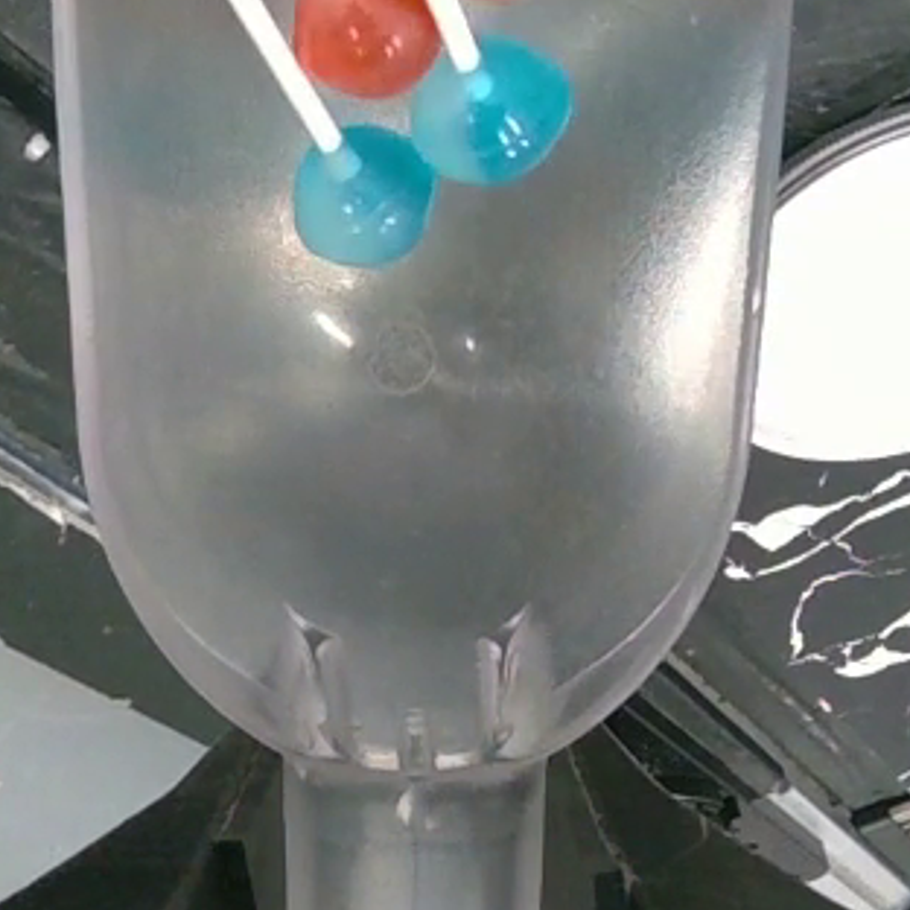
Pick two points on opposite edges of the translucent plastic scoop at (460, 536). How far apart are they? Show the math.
Real size: about 5.4 cm
Endpoints: (106, 536), (721, 536)
Size in the image = 721 - 106 = 615 px
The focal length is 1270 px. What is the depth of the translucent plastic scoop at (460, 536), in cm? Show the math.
Distance from the camera = focal length * real size / size in the image = 1270 * 5.4 / 615 = 11.2 cm
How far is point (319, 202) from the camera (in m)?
0.103
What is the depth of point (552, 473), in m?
0.108
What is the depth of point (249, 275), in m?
0.104
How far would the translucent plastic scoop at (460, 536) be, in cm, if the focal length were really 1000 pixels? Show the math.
Distance from the camera = focal length * real size / size in the image = 1000 * 5.4 / 615 = 8.8 cm
